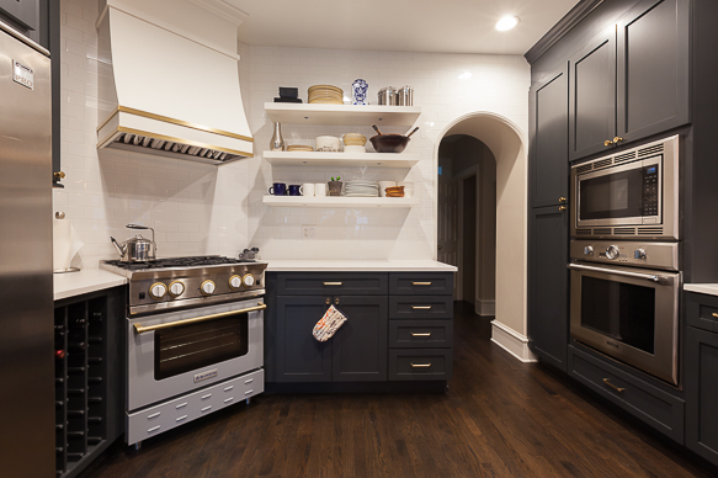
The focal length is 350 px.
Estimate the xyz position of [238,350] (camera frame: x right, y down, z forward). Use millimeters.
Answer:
(-790, 730, 2291)

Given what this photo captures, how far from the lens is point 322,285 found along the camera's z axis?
251 cm

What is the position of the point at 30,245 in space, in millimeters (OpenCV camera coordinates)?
(-1013, 21, 1078)

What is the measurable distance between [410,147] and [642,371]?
232cm

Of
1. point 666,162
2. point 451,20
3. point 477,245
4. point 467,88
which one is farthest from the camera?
point 477,245

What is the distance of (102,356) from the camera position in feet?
5.81

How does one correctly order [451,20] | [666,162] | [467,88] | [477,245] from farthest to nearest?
[477,245] → [467,88] → [451,20] → [666,162]

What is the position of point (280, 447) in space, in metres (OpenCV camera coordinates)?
(-0.43, 1.15, 1.93)

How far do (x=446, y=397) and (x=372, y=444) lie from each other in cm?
81

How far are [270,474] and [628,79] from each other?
9.84 ft

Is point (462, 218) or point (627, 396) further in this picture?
point (462, 218)

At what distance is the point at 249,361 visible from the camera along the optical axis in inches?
91.9

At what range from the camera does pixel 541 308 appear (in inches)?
119

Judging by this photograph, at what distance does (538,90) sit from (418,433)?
9.68 feet

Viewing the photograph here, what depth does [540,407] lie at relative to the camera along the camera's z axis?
239 cm

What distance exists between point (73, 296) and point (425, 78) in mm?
3076

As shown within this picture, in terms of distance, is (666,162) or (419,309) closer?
(666,162)

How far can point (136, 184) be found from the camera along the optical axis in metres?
2.52

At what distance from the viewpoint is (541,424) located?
85.5 inches

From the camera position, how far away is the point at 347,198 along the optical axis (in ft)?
9.26

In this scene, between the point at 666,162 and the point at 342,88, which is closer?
the point at 666,162

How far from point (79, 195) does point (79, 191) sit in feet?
0.08

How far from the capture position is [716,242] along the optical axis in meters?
1.79
